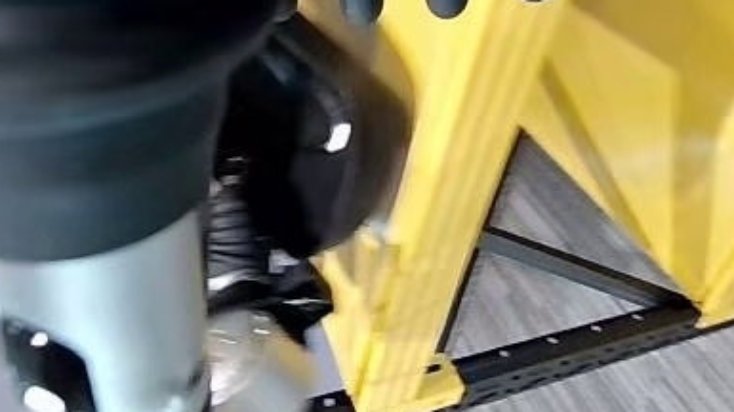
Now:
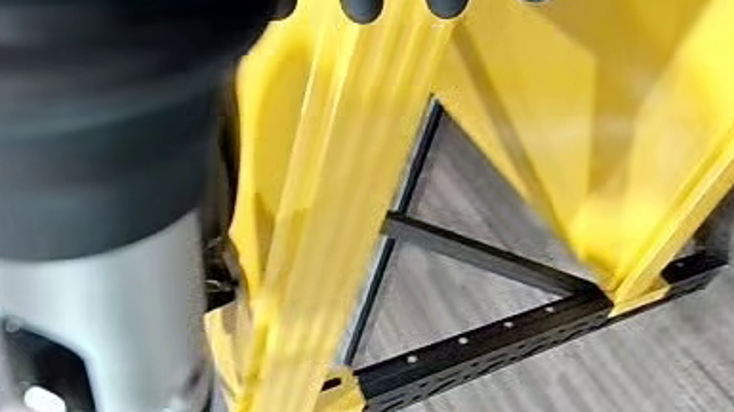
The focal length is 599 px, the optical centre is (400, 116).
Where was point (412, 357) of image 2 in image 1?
[504, 352]
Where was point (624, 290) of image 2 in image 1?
[713, 300]
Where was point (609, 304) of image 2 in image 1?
[697, 313]
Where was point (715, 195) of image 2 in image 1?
out of view
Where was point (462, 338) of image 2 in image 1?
[551, 338]
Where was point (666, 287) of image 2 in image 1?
out of view
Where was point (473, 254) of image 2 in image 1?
[559, 264]
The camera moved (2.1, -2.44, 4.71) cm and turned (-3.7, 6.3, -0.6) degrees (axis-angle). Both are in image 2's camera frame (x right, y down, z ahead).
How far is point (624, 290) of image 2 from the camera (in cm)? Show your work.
Match in image 1: (713, 300)
Lens distortion: small
With the camera's turn undone = (713, 300) rotated by (3.7, -6.3, 0.6) degrees = (627, 253)
Shift in y = 253 - 290 = -37 px
Pixels from centre = 253 - 116 = 137 px
Depth = (focal length · move down - pixels from centre · move ahead) / shift = (599 · (-2.44) - 137 · 4.71) / (-37) = (-1461.56 - 645.27) / (-37) = -2106.83 / (-37) = 56.9 cm
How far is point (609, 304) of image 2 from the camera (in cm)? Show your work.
Match in image 1: (697, 313)
Lens distortion: small
With the camera's turn undone = (697, 313) rotated by (3.7, -6.3, 0.6) degrees = (613, 266)
Shift in y = 266 - 304 = -38 px
Pixels from centre = 266 - 116 = 150 px
Depth = (focal length · move down - pixels from centre · move ahead) / shift = (599 · (-2.44) - 150 · 4.71) / (-38) = (-1461.56 - 706.5) / (-38) = -2168.06 / (-38) = 57.1 cm
